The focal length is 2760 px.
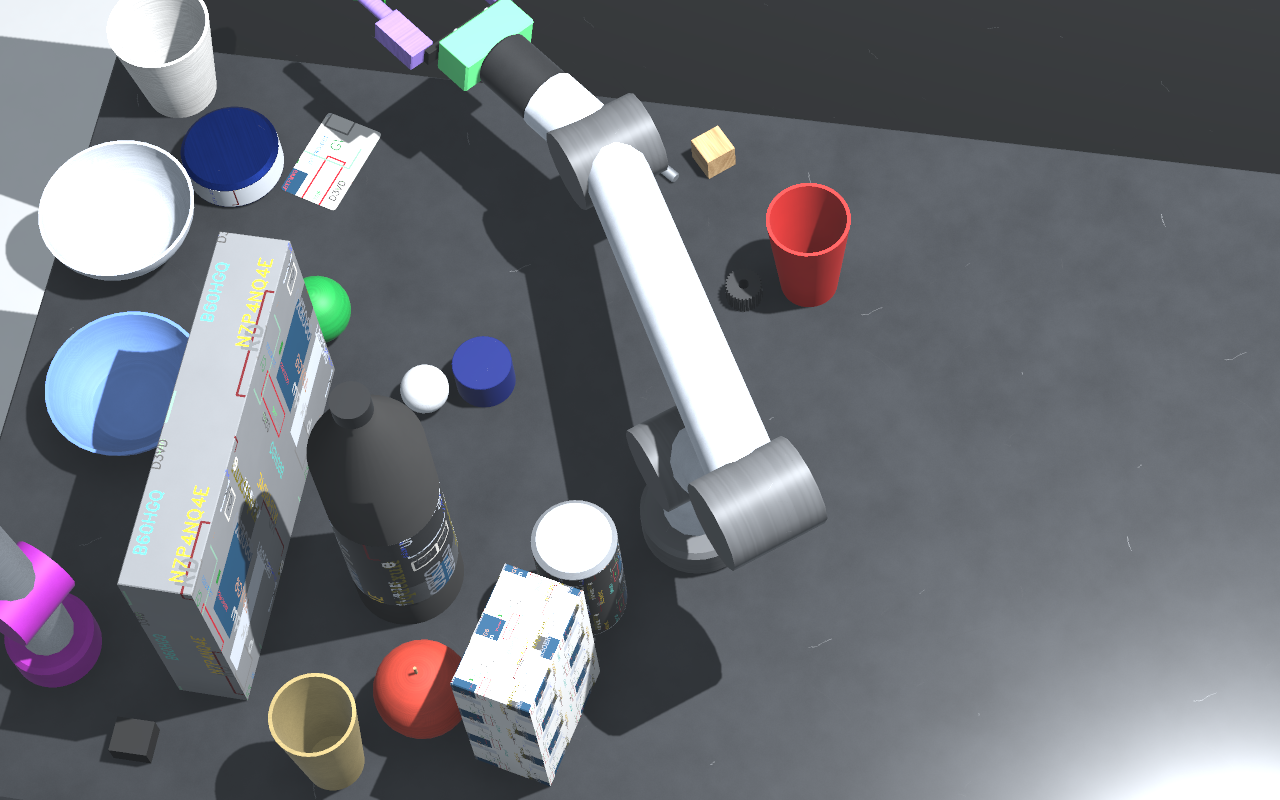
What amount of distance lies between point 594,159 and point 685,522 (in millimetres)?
297

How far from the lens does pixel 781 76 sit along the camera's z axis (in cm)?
256.6

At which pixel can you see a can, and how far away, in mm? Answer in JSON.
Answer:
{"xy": [232, 156], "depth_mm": 2361}

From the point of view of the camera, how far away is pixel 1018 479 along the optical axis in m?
2.219

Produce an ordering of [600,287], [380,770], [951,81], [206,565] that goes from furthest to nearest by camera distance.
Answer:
[951,81] → [600,287] → [380,770] → [206,565]

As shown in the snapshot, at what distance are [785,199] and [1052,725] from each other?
0.473 m

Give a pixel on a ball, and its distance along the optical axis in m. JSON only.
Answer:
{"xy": [424, 389], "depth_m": 2.246}

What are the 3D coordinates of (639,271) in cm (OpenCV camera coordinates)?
(0.0, -9.8, 209.9)

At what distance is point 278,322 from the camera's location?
2.110 metres

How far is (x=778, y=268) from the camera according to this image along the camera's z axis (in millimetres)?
2263

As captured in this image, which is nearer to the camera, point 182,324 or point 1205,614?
point 1205,614

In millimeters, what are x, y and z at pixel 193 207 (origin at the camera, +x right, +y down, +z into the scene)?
(-377, -163, 2330)

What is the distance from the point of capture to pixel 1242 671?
7.002 feet

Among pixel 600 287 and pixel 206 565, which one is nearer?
pixel 206 565

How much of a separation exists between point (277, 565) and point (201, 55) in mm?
459

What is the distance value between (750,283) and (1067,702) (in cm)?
43.8

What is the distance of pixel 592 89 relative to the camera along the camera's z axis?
2644 mm

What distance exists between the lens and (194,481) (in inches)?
79.62

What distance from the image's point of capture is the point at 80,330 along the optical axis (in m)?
2.289
